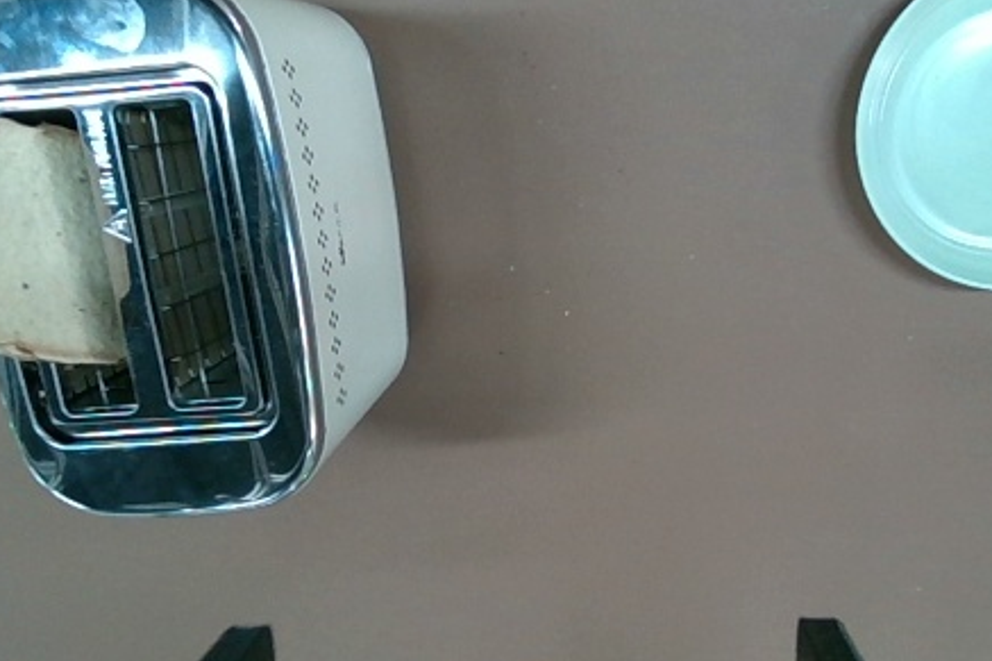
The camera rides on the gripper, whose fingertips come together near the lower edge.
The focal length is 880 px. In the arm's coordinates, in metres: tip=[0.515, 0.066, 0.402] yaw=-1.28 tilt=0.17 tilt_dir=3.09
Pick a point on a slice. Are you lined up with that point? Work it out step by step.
Slice: pixel (7, 244)
Where the gripper would land: (619, 246)
Error right in the image ≈ -0.245 m
Error up in the image ≈ 0.042 m
Image right, in the arm's axes = (cos(yaw), sin(yaw)) = (cos(-1.28), sin(-1.28)) = (0.287, -0.958)
Image up, in the arm's axes = (-sin(yaw), cos(yaw)) = (0.958, 0.287)
Move = error right * image right + error up * image up = -0.245 * (0.287, -0.958) + 0.042 * (0.958, 0.287) = (-0.030, 0.247) m
Goal = tip + move = (0.515, 0.066) + (-0.030, 0.247) = (0.485, 0.313) m
Distance to move = sqrt((-0.030)^2 + 0.247^2) = 0.249 m
Lined up (within 0.02 m)? 0.249 >= 0.02, so no
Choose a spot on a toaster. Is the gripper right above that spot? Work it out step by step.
Toaster: pixel (219, 105)
Where the gripper would land: (619, 246)
Error right in the image ≈ -0.161 m
Error up in the image ≈ 0.095 m
Image right, in the arm's axes = (cos(yaw), sin(yaw)) = (cos(-1.28), sin(-1.28)) = (0.287, -0.958)
Image up, in the arm's axes = (-sin(yaw), cos(yaw)) = (0.958, 0.287)
Move = error right * image right + error up * image up = -0.161 * (0.287, -0.958) + 0.095 * (0.958, 0.287) = (0.045, 0.182) m
Goal = tip + move = (0.515, 0.066) + (0.045, 0.182) = (0.560, 0.248) m
Distance to move = sqrt(0.045^2 + 0.182^2) = 0.187 m
Lined up (within 0.02 m)? 0.187 >= 0.02, so no
